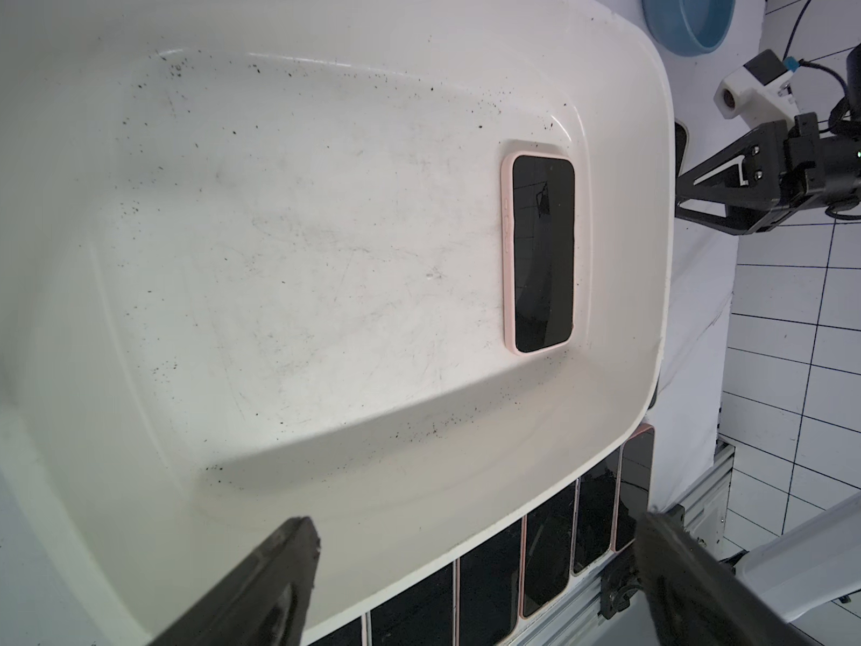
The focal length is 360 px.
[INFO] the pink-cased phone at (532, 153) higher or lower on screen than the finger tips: higher
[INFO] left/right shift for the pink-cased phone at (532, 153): right 5.4 cm
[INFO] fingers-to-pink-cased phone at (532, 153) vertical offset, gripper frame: up 7.1 cm
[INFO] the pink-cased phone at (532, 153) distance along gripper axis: 24.0 cm
